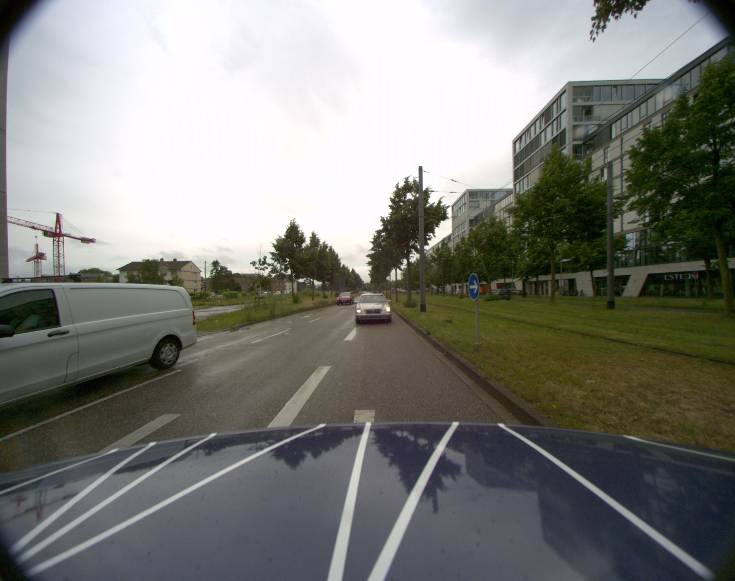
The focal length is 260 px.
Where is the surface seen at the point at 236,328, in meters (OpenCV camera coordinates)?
(-6.52, 1.75, 12.73)

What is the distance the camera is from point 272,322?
52.8 ft

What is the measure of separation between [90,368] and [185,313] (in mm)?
2255

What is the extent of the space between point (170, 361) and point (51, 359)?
6.90 ft

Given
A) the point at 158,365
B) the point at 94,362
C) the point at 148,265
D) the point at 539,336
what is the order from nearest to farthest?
the point at 94,362 → the point at 158,365 → the point at 539,336 → the point at 148,265

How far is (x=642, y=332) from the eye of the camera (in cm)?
830

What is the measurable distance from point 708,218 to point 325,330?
51.6 feet

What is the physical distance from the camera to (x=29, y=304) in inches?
142

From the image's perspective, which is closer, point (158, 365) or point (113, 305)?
point (113, 305)

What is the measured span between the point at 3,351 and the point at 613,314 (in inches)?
817

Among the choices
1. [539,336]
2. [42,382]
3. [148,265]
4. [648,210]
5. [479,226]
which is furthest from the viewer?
[148,265]

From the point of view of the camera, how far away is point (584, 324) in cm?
1022

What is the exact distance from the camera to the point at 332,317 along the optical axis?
56.2 feet

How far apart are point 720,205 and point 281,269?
101 feet

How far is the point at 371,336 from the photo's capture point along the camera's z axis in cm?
969

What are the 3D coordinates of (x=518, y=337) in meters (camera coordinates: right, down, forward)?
(4.58, 1.34, 7.88)

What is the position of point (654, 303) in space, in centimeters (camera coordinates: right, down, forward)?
(2249, 78, 2032)

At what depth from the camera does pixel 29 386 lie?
347 centimetres

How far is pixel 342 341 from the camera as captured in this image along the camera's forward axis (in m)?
8.96

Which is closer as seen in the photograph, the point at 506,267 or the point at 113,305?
the point at 113,305

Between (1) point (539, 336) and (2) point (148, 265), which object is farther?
(2) point (148, 265)

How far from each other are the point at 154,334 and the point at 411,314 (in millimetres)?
11807

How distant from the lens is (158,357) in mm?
5343
